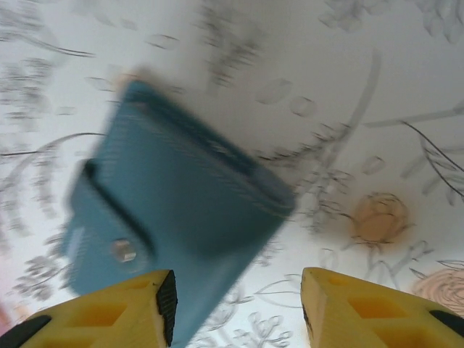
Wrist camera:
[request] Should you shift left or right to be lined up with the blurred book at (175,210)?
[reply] left
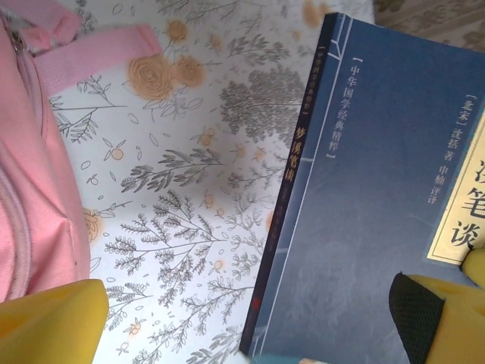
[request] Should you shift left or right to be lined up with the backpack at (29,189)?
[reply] left
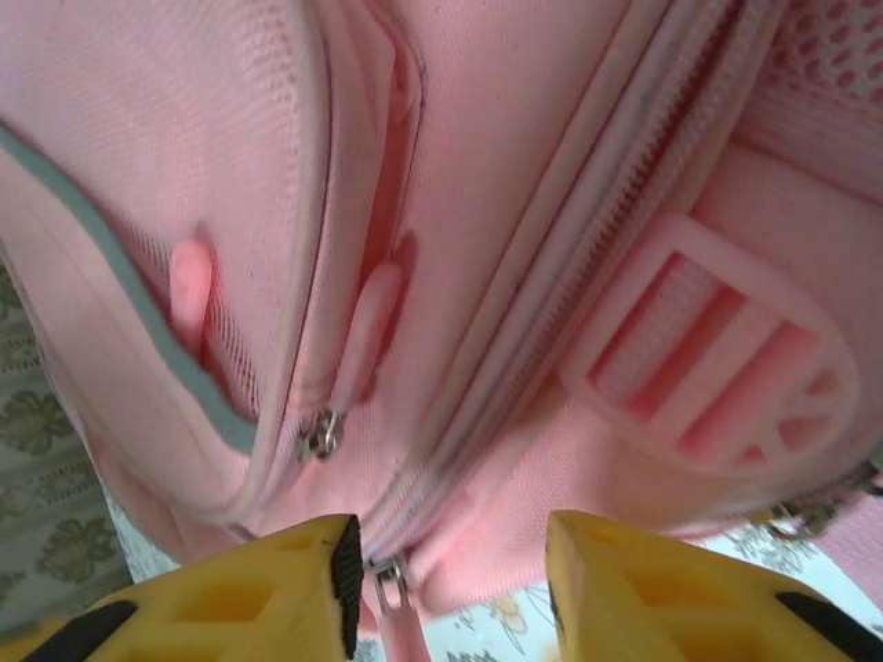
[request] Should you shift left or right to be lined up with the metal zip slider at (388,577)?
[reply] left
